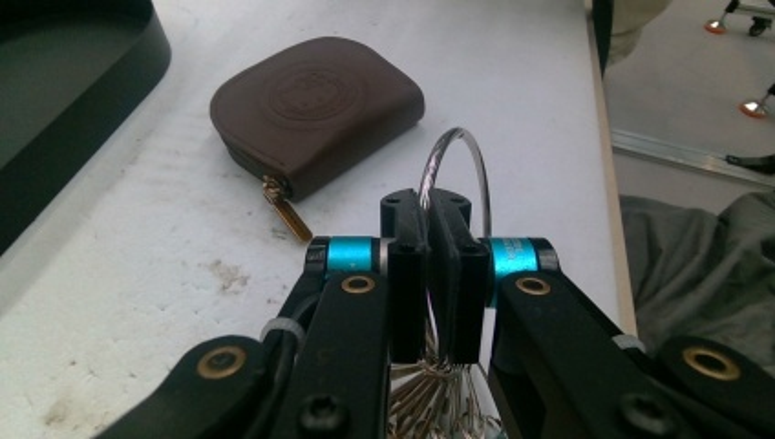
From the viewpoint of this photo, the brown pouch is 212 millimeters away.
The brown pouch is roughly 105 millimeters across.
